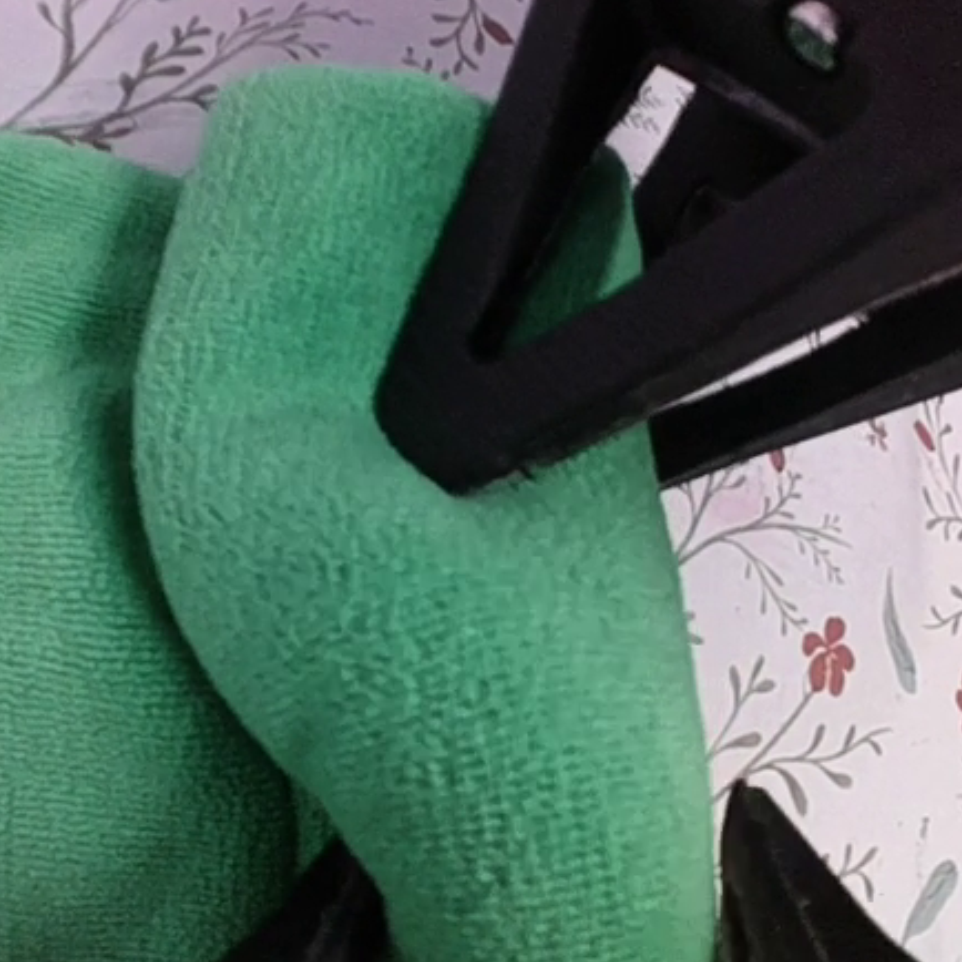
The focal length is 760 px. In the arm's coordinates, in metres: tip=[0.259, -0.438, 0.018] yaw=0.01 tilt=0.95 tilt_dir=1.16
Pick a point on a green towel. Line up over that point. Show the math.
Green towel: pixel (462, 670)
Going straight down, the gripper lands at: (568, 821)
Error right in the picture ≈ -0.027 m
Error up in the picture ≈ 0.017 m
Picture right, in the arm's axes = (cos(yaw), sin(yaw)) = (cos(0.01), sin(0.01)) = (1.000, 0.010)
Picture up, in the arm's axes = (-sin(yaw), cos(yaw)) = (-0.010, 1.000)
Move = error right × picture right + error up × picture up = -0.027 × (1.000, 0.010) + 0.017 × (-0.010, 1.000) = (-0.027, 0.017) m
Target = tip + move = (0.259, -0.438) + (-0.027, 0.017) = (0.232, -0.421) m
Distance to move = √((-0.027)² + 0.017²) = 0.032 m
Lined up already (within 0.02 m)? 0.032 ≥ 0.02, so no
